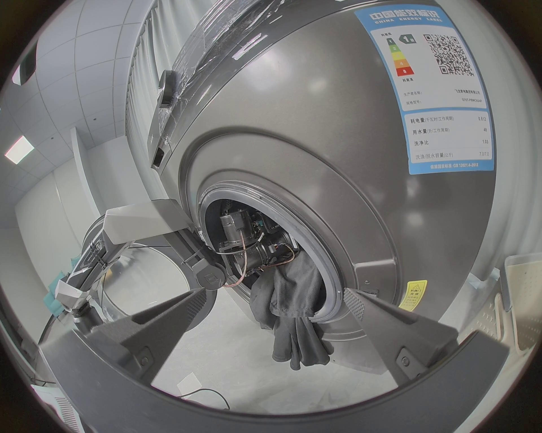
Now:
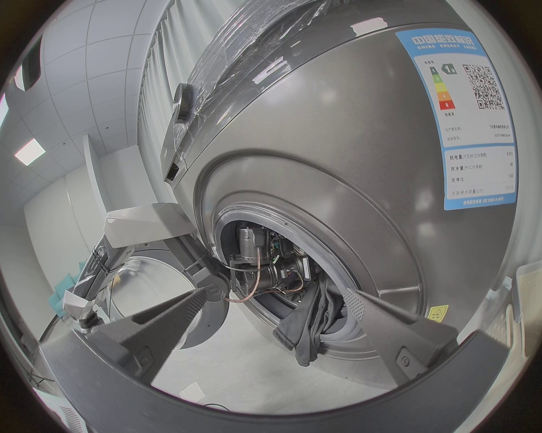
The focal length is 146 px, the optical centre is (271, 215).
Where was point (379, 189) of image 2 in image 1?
[350, 160]
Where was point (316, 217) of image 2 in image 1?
[292, 192]
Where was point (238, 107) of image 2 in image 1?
[217, 87]
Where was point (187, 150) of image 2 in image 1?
[171, 134]
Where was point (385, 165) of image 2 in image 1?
[355, 137]
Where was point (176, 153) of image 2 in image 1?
[161, 138]
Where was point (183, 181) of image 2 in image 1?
[169, 165]
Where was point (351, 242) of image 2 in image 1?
[327, 217]
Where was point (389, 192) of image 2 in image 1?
[360, 164]
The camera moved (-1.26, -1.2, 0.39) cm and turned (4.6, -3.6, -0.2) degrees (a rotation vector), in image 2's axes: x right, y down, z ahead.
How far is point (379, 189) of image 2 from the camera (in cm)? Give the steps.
Same point in image 1: (350, 160)
Lens distortion: too large to triangulate
Estimated depth ≈ 8.1 cm
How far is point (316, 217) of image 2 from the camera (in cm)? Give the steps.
Same point in image 1: (292, 192)
Lens distortion: small
Without the rotation = (292, 192) rotated by (-4.6, 3.6, 0.2) degrees = (301, 204)
Shift in x = 301 − 316 = -15 px
Pixels from centre = 301 − 271 = 30 px
Depth = (focal length × move right − pixels from centre × move ahead) ÷ shift = (146 × (-1.26) − 30 × 0.39) ÷ (-15) = (-183.96 − 11.7) ÷ (-15) = -195.66 ÷ (-15) = 13.0 cm
